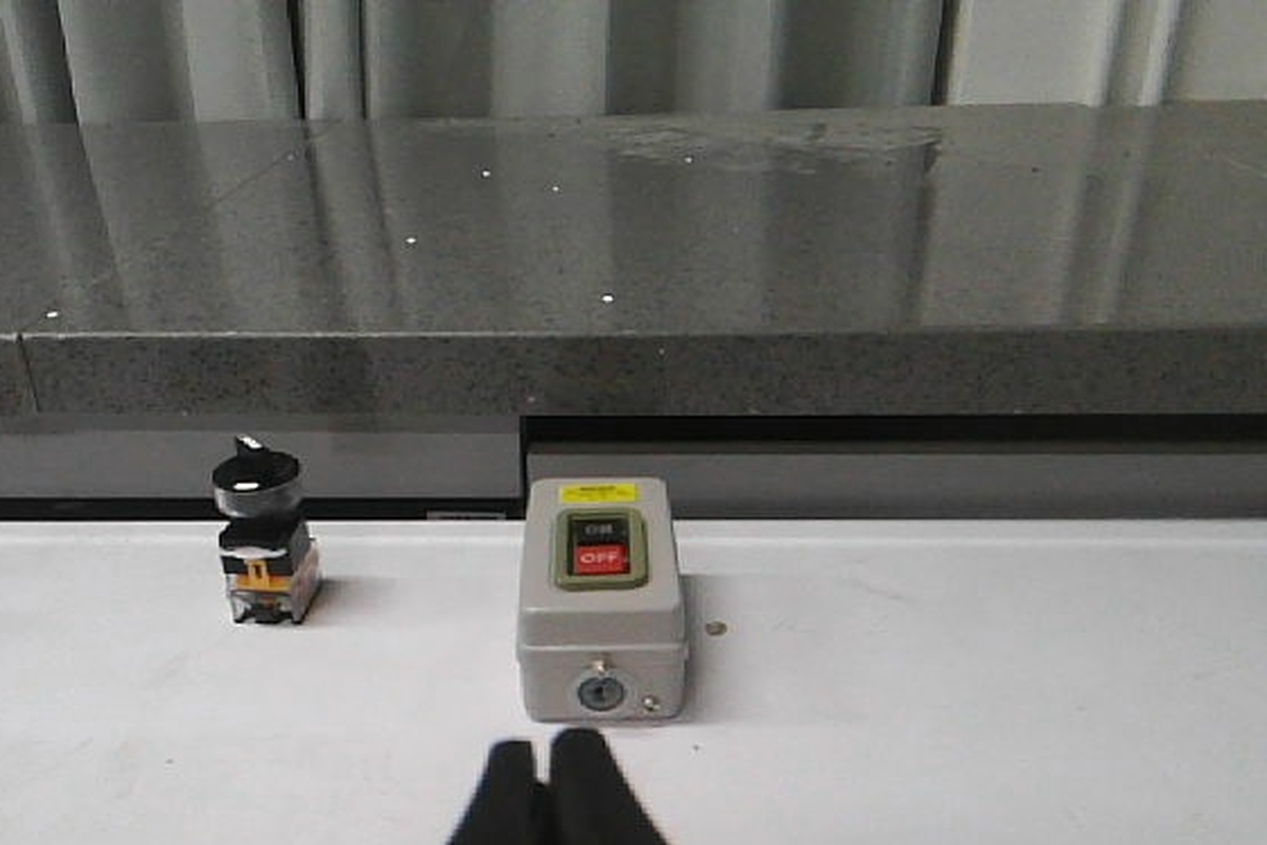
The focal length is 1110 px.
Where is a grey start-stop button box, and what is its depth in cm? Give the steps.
Position in the image: (601, 649)
Endpoints: (520, 599), (683, 599)
Size in the image = 683 - 520 = 163 px
True size: about 5.5 cm
Depth = focal length * true size / size in the image = 1110 * 5.5 / 163 = 37.5 cm
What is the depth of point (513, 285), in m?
0.549
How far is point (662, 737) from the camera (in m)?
0.389
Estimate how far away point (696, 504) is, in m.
0.530
